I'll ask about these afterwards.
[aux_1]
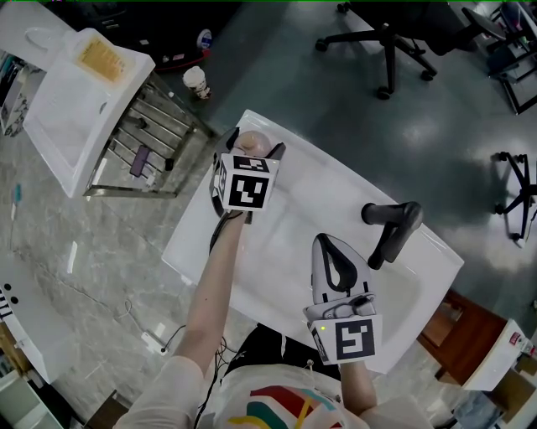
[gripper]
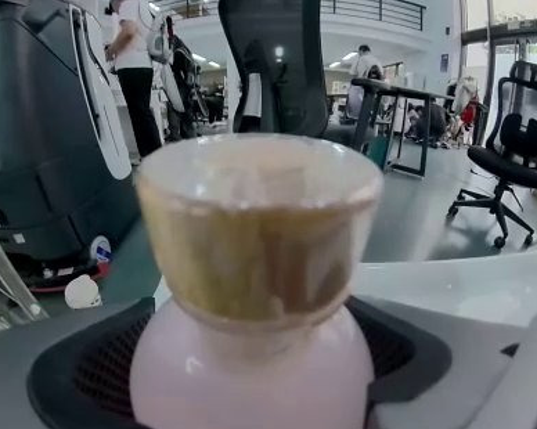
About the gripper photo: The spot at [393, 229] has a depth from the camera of 107.0 centimetres.
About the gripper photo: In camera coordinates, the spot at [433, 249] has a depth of 91.2 centimetres.
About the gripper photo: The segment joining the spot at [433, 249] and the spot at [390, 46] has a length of 660.3 centimetres.
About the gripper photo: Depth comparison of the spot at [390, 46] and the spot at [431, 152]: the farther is the spot at [390, 46].
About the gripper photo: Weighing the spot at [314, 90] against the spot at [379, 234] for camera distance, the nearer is the spot at [314, 90].
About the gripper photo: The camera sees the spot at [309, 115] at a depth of 61.9 centimetres.
